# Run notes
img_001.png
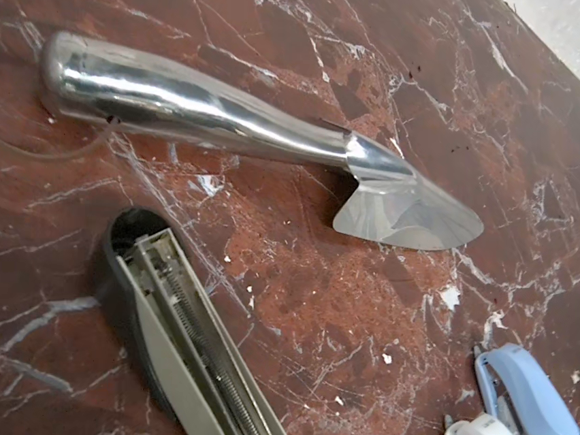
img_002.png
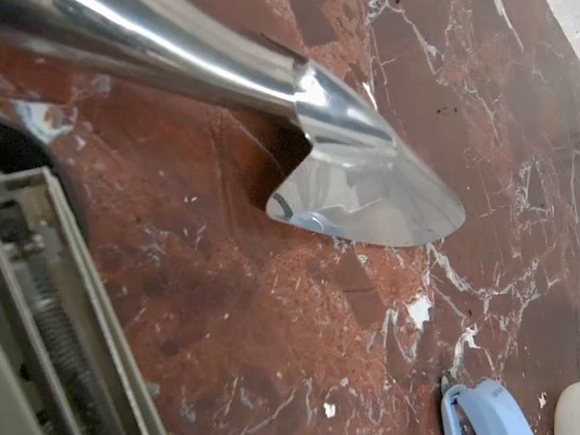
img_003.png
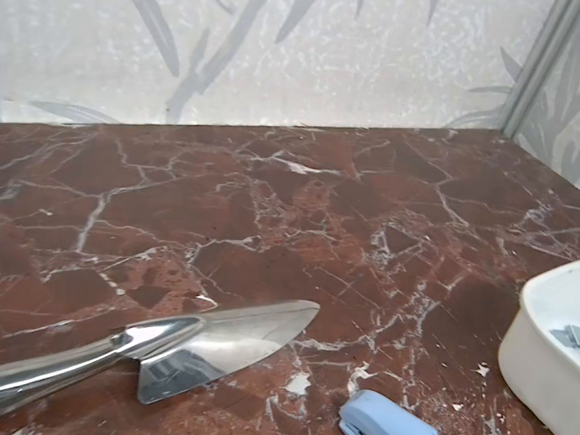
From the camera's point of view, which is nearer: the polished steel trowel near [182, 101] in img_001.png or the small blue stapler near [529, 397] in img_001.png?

polished steel trowel

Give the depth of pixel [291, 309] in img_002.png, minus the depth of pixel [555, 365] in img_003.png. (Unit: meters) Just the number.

-0.150

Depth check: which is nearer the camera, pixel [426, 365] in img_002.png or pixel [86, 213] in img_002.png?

pixel [86, 213] in img_002.png

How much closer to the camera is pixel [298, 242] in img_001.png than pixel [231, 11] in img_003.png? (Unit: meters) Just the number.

0.351

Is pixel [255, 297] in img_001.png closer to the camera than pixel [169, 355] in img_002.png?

Nope.

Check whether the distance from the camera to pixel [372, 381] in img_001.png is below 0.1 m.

Nope.

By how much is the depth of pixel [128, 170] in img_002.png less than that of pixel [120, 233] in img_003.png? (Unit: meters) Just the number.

0.267

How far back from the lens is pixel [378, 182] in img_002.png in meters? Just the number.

0.179

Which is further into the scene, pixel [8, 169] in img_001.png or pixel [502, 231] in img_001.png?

pixel [502, 231] in img_001.png

